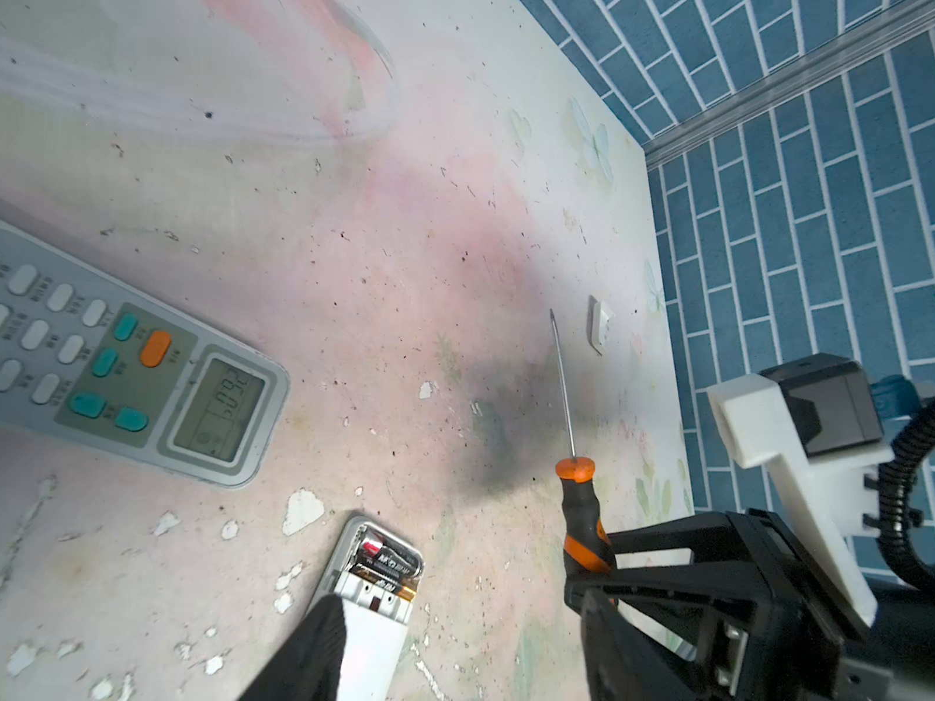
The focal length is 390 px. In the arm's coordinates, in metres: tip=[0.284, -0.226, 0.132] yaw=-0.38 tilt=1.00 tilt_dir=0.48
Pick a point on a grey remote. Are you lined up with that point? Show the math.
Grey remote: at (94, 358)
Going straight down, the gripper lands at: (258, 551)
Gap right in the picture ≈ -0.066 m
Gap up in the picture ≈ 0.067 m
Picture right, in the arm's axes = (cos(yaw), sin(yaw)) = (cos(-0.38), sin(-0.38)) = (0.929, -0.371)
Picture up, in the arm's axes = (-sin(yaw), cos(yaw)) = (0.371, 0.929)
Move = gap right × picture right + gap up × picture up = -0.066 × (0.929, -0.371) + 0.067 × (0.371, 0.929) = (-0.036, 0.087) m
New position = tip + move = (0.284, -0.226) + (-0.036, 0.087) = (0.248, -0.139) m
Length of the move = √((-0.036)² + 0.087²) = 0.094 m
Lined up (within 0.02 m)? 0.094 ≥ 0.02, so no
